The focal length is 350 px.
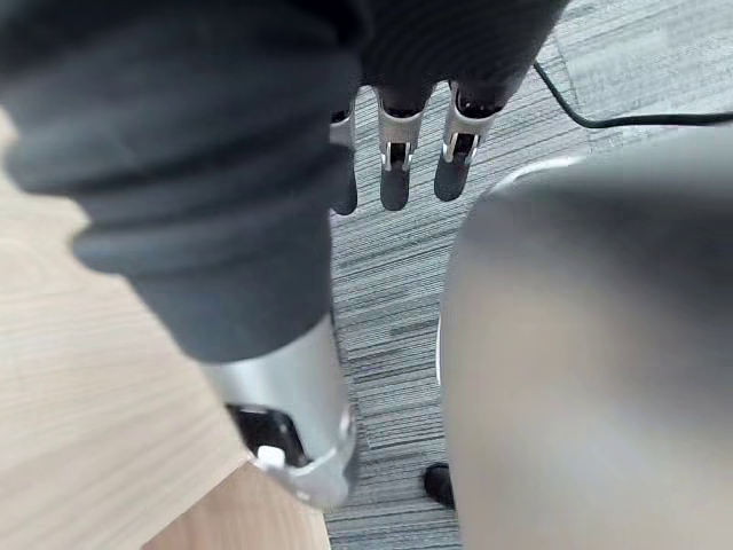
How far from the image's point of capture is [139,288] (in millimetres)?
51

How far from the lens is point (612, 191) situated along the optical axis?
71 mm

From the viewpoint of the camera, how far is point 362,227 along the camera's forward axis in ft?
2.069

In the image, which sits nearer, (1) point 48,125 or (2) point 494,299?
(1) point 48,125

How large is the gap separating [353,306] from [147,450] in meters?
0.389

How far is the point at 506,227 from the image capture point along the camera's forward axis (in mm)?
86

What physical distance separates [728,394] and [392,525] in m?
0.673

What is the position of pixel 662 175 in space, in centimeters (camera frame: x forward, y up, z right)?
(6.8, 2.2, 6.1)

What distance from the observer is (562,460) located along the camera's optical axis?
82 mm

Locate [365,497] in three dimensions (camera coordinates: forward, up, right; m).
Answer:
(0.624, -0.377, 0.018)

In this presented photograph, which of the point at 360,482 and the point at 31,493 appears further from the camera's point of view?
the point at 360,482

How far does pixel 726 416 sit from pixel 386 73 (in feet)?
0.312

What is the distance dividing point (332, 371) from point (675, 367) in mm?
75

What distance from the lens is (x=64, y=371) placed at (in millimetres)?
262

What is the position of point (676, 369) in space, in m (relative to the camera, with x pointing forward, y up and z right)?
(0.075, -0.018, 0.070)

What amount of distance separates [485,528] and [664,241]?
8.4cm

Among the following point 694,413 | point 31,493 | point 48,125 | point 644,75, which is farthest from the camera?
point 644,75

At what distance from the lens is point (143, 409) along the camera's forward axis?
0.316 metres

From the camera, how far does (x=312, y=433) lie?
6.9 centimetres

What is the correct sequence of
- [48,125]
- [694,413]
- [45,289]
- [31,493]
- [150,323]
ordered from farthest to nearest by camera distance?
1. [150,323]
2. [45,289]
3. [31,493]
4. [694,413]
5. [48,125]

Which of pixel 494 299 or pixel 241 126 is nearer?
pixel 241 126

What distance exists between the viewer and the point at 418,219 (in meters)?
0.605

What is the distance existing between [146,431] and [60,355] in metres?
0.099
